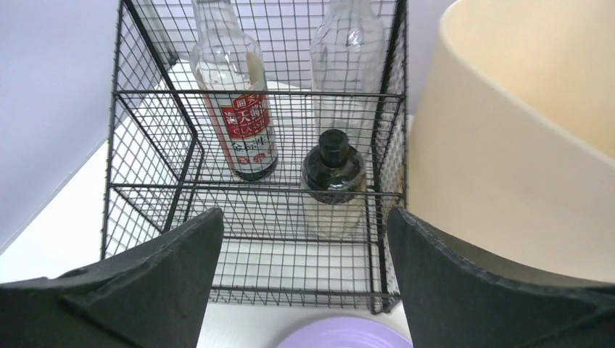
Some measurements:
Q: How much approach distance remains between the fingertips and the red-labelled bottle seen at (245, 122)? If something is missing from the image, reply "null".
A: 16 cm
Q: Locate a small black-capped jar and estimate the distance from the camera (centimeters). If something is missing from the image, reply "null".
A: (333, 170), 27 cm
